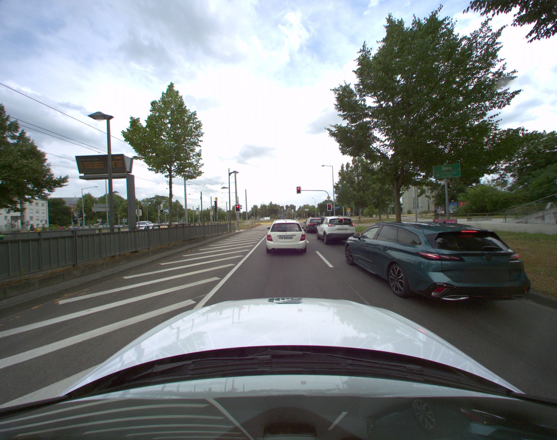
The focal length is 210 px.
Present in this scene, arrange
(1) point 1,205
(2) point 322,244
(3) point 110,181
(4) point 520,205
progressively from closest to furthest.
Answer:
(3) point 110,181 < (2) point 322,244 < (1) point 1,205 < (4) point 520,205

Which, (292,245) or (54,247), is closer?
(54,247)

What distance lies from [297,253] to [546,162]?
62.3 meters

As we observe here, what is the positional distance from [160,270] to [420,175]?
12.2 meters

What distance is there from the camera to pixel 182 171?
1152cm

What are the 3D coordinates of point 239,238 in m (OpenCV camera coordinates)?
(-3.26, 1.49, 15.66)

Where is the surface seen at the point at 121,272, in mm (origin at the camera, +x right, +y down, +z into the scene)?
(-4490, 1482, 5817)

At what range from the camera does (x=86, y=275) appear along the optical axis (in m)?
5.30

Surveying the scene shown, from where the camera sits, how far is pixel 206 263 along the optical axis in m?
7.32

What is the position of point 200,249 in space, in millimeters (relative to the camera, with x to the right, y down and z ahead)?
(-4178, 1536, 10575)

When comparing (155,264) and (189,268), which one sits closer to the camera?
(189,268)

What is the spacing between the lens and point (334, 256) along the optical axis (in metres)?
8.14

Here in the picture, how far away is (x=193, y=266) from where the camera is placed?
22.4ft

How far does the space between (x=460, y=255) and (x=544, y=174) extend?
52.5 metres

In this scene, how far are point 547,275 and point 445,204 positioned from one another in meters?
58.8

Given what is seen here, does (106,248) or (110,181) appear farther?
(110,181)

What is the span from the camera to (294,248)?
8457 mm

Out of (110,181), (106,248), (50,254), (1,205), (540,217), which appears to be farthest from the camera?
(1,205)

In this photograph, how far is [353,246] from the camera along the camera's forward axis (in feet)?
21.3

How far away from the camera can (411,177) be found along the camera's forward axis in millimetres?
11483

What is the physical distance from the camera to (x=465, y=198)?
143ft

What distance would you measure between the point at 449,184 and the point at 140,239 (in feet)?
210

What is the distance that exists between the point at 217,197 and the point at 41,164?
2057 centimetres
